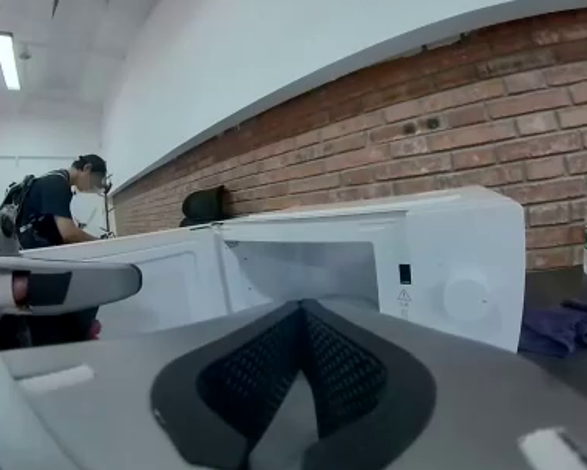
From the viewpoint of this photo, the spot at column 113, row 136 is 8.4 feet away.
Weighing the spot at column 468, row 70 against the spot at column 111, row 61 for camera distance, the nearer is the spot at column 468, row 70.
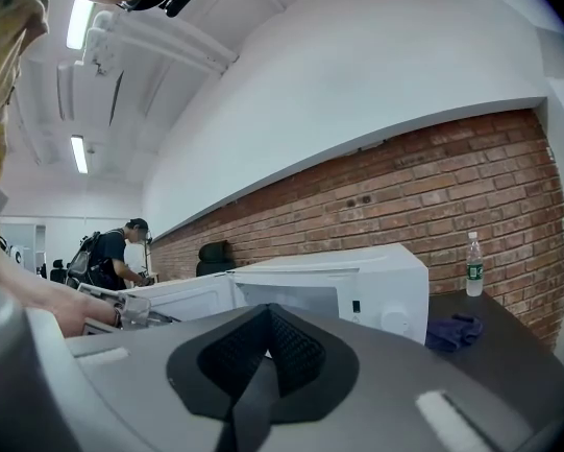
From the viewpoint of this photo, the spot at column 361, row 189 is 2.2 feet away.
Weighing the spot at column 177, row 170 against the spot at column 211, row 119 for camera distance, the nearer is the spot at column 211, row 119.
